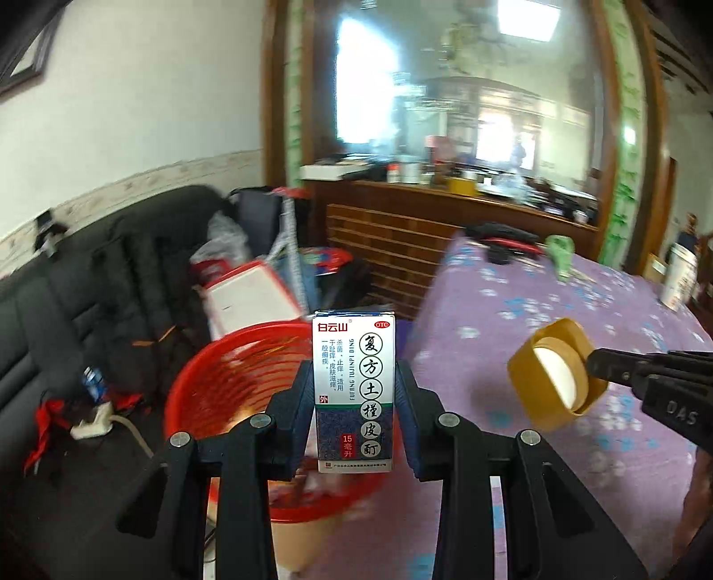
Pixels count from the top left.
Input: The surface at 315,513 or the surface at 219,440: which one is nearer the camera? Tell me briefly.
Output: The surface at 219,440, by the look of it.
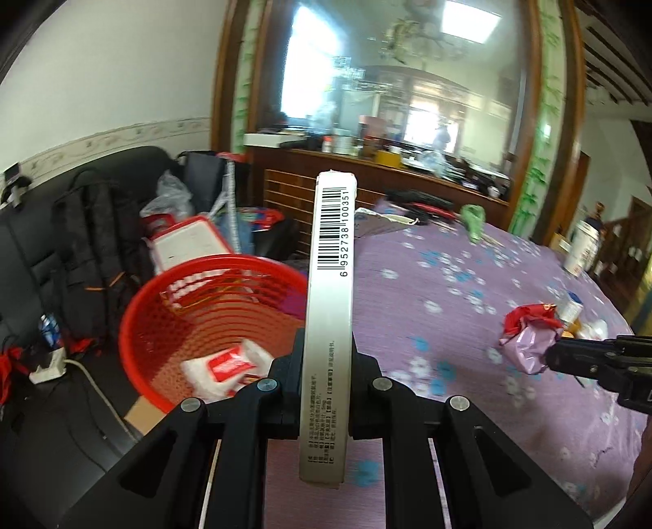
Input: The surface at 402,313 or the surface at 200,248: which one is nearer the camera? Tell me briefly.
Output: The surface at 402,313, by the look of it.
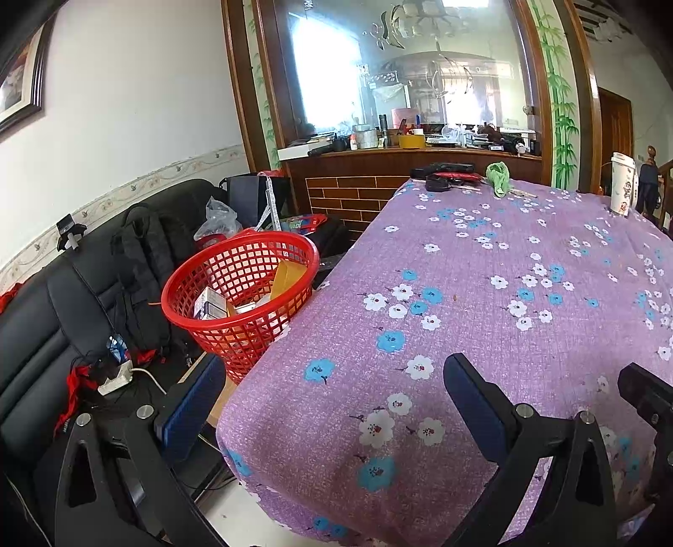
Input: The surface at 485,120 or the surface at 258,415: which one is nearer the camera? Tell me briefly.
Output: The surface at 258,415, by the look of it.
